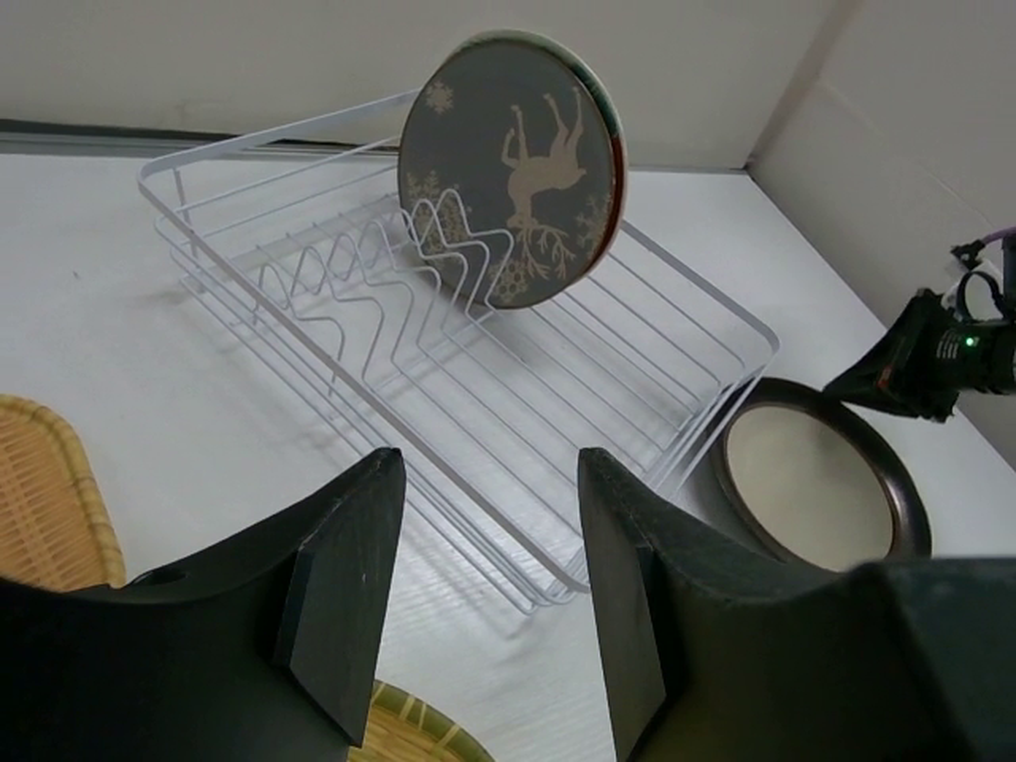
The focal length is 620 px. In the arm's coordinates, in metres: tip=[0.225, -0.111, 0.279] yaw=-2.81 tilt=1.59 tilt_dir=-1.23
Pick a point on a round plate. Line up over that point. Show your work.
Round plate: pixel (505, 127)
Going straight down, the gripper lands at: (362, 719)
Gap right in the picture ~ 0.035 m
Gap up in the picture ~ 0.398 m
Picture right, in the arm's axes = (cos(yaw), sin(yaw)) = (cos(-2.81), sin(-2.81)) = (-0.946, -0.326)
Picture up, in the arm's axes = (-sin(yaw), cos(yaw)) = (0.326, -0.946)
Move = gap right * picture right + gap up * picture up = 0.035 * (-0.946, -0.326) + 0.398 * (0.326, -0.946) = (0.097, -0.388) m
New position = tip + move = (0.225, -0.111) + (0.097, -0.388) = (0.322, -0.499) m
Distance to move = sqrt(0.097**2 + (-0.388)**2) = 0.400 m
Lined up before the move (within 0.02 m)? 0.400 >= 0.02, so no
